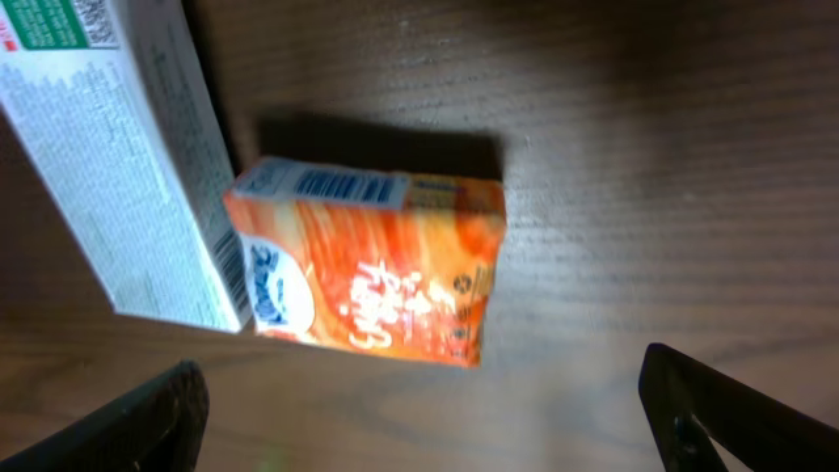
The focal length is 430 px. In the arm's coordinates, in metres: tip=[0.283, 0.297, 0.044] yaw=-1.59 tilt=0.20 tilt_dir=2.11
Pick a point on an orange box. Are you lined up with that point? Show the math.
Orange box: pixel (371, 244)
Going straight down, the gripper lands at: (430, 319)
Gap right in the picture: about -0.015 m
Gap up in the picture: about 0.021 m
Picture right, in the arm's axes = (cos(yaw), sin(yaw)) = (cos(-1.59), sin(-1.59)) = (-0.019, -1.000)
Picture up, in the arm's axes = (-sin(yaw), cos(yaw)) = (1.000, -0.019)
Move = gap right * picture right + gap up * picture up = -0.015 * (-0.019, -1.000) + 0.021 * (1.000, -0.019) = (0.021, 0.015) m
New position = tip + move = (0.283, 0.297) + (0.021, 0.015) = (0.304, 0.312) m
Distance to move = sqrt(0.021^2 + 0.015^2) = 0.026 m
Lined up (within 0.02 m)? 0.026 >= 0.02, so no
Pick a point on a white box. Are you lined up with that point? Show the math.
White box: pixel (106, 97)
Going straight down, the gripper lands at: (430, 319)
Gap right in the picture: about -0.074 m
Gap up in the picture: about 0.056 m
Picture right, in the arm's axes = (cos(yaw), sin(yaw)) = (cos(-1.59), sin(-1.59)) = (-0.019, -1.000)
Picture up, in the arm's axes = (-sin(yaw), cos(yaw)) = (1.000, -0.019)
Move = gap right * picture right + gap up * picture up = -0.074 * (-0.019, -1.000) + 0.056 * (1.000, -0.019) = (0.057, 0.073) m
New position = tip + move = (0.283, 0.297) + (0.057, 0.073) = (0.340, 0.370) m
Distance to move = sqrt(0.057^2 + 0.073^2) = 0.093 m
Lined up (within 0.02 m)? 0.093 >= 0.02, so no
